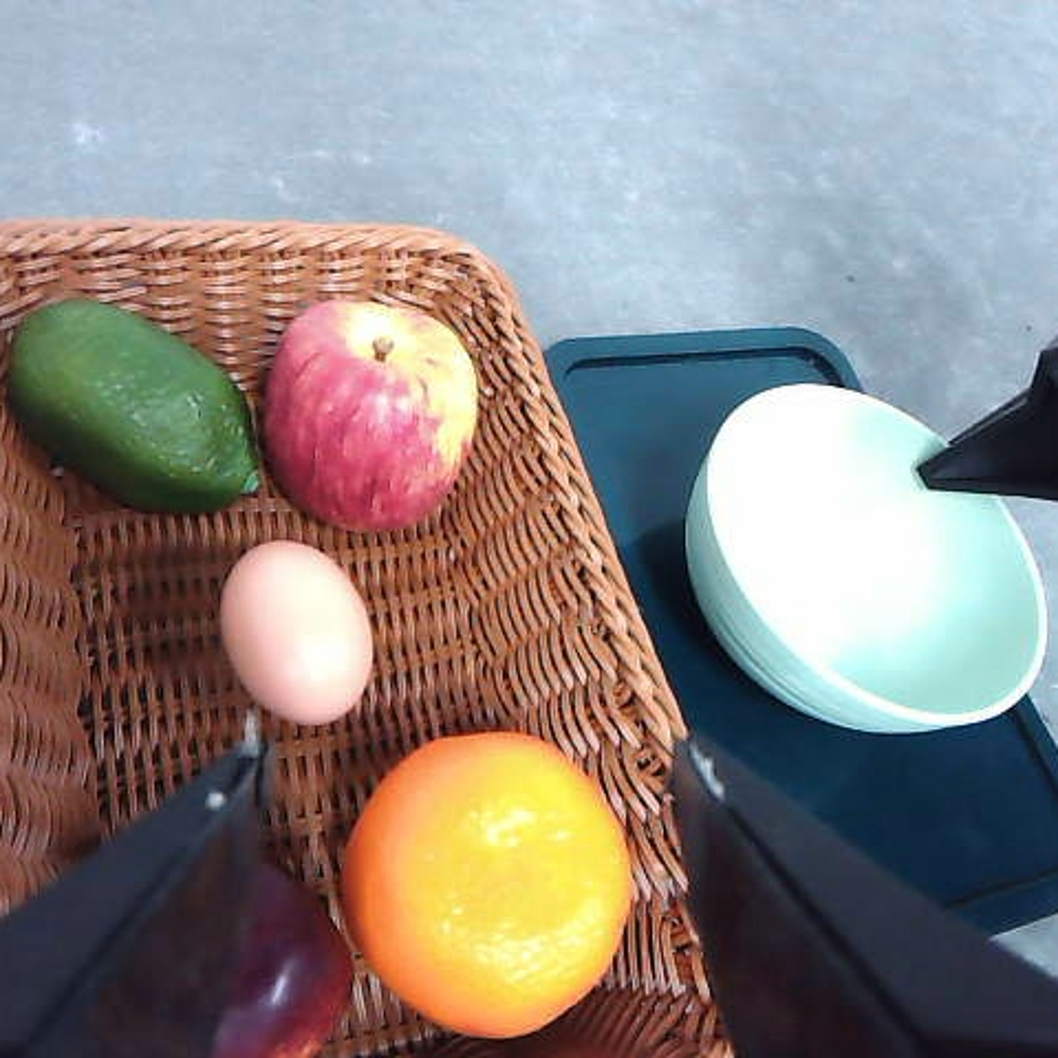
If the photo were read like a map with north at the top, which of the orange at (488, 882) or the brown egg at (298, 638) would be further north?
the brown egg
A bar sliding in from the right side of the image would reach which one last, the orange at (488, 882) or the brown egg at (298, 638)?
the brown egg
If the photo is flipped horizontally, on which side of the brown egg at (298, 638) would the orange at (488, 882) appear: left or right?
left
